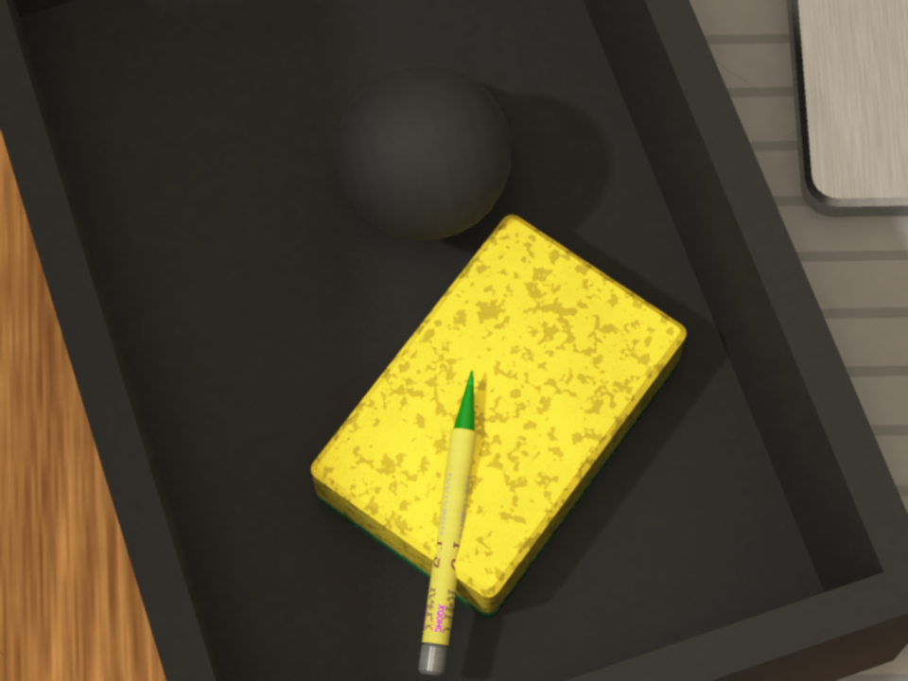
<question>Now find how far the pen at pixel (x=449, y=536) is from the sponge at pixel (x=532, y=410).</question>
<answer>About 4.6 centimetres.</answer>
<question>What's the camera's distance to the pen at pixel (x=449, y=536)?</question>
<answer>About 64.5 centimetres.</answer>
<question>does the camera sit more than 30 centimetres from the surface at (x=427, y=25)
Return a boolean.</question>
<answer>True</answer>
<question>how far away is the surface at (x=116, y=6) from the camera in this shot</question>
<answer>About 74.0 centimetres.</answer>
<question>Range to the surface at (x=250, y=475)?</question>
<answer>About 68.5 centimetres.</answer>
<question>How far back from the lens is the sponge at pixel (x=532, y=410)?</question>
<answer>About 66.0 centimetres.</answer>
